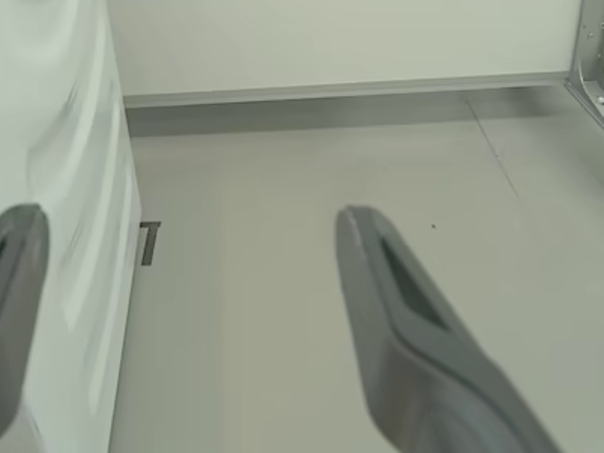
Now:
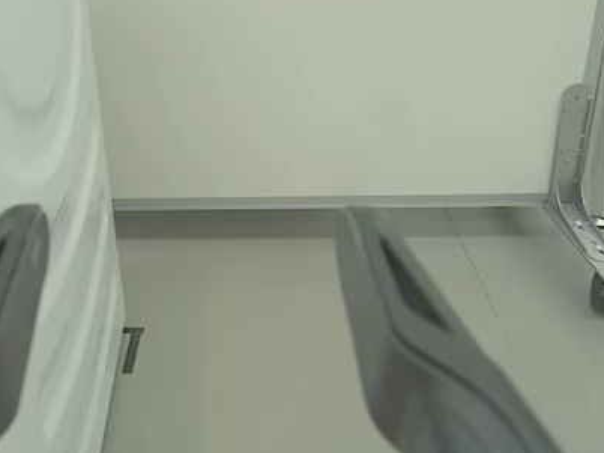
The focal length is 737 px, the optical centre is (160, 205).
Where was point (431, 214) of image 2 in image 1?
[448, 97]
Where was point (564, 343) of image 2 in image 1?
[586, 221]
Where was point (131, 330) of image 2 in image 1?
[148, 224]
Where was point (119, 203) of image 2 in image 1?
[130, 100]
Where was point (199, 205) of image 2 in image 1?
[209, 100]
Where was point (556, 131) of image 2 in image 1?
[579, 5]
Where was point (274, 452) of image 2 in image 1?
[293, 338]
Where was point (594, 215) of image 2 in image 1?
out of view
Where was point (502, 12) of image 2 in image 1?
out of view
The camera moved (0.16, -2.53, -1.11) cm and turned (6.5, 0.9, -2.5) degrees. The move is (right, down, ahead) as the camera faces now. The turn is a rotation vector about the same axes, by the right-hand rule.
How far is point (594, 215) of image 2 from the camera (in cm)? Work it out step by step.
In image 1: out of view, so can't triangulate
Estimated depth ≈ 101.8 cm
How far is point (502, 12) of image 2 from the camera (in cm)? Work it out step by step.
In image 1: out of view, so can't triangulate
Estimated depth ≈ 88.2 cm
